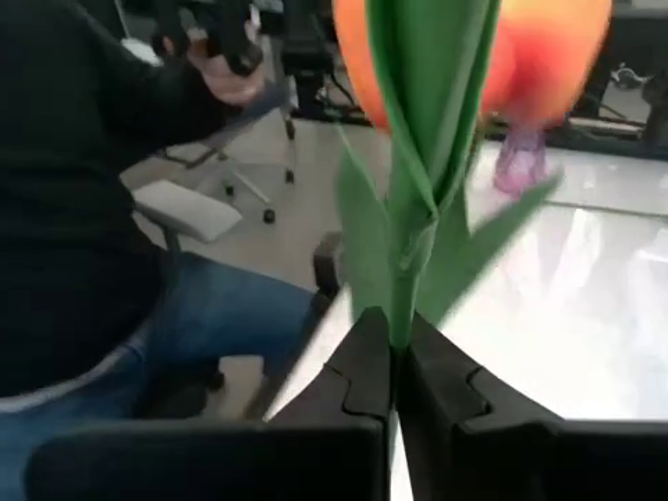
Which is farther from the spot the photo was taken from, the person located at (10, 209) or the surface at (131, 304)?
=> The surface at (131, 304).
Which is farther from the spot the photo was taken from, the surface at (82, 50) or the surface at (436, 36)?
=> The surface at (82, 50).
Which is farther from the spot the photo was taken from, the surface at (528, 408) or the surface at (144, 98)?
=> The surface at (144, 98).
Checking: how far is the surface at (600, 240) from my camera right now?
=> 53.7 centimeters.
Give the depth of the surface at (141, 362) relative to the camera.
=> 60.8 centimeters.
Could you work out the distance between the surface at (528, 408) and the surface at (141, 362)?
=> 63.2 centimeters.
